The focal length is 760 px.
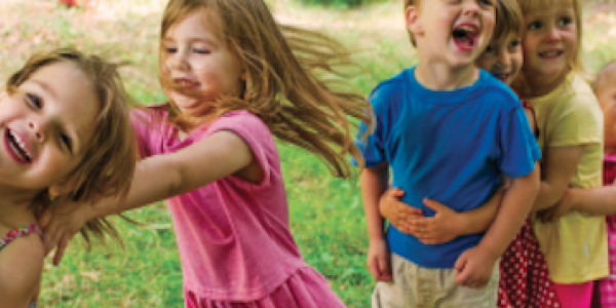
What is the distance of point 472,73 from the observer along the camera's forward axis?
2.39 m

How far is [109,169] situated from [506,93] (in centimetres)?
120

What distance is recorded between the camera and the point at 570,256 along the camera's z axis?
2.62 metres

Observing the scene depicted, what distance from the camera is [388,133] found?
8.17ft

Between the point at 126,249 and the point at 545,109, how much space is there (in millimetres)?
2428

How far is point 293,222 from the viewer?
4.49 metres

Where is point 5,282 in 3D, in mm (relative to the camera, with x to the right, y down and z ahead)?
(-644, 274, 1626)

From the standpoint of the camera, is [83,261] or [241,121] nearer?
[241,121]

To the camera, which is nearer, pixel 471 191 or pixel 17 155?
pixel 17 155

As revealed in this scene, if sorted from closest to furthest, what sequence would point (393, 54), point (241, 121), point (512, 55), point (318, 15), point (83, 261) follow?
point (241, 121) < point (512, 55) < point (83, 261) < point (393, 54) < point (318, 15)

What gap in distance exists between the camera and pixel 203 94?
2.28 meters

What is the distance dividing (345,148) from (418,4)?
1.71 ft

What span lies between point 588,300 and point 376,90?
1.06 metres

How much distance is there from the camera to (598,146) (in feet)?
8.35

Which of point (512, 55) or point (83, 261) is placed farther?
point (83, 261)

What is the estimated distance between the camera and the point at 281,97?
94.4 inches

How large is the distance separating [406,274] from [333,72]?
2.40ft

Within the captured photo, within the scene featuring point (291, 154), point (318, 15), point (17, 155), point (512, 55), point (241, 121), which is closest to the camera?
point (17, 155)

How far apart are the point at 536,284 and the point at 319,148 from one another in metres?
0.90

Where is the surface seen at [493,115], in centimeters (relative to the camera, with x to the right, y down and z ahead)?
(56, -12, 229)

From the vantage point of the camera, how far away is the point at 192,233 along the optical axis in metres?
2.29

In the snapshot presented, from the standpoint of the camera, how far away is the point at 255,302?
2.26 metres

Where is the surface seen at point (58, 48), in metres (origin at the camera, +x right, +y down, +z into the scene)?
(-0.60, -0.25, 1.84)
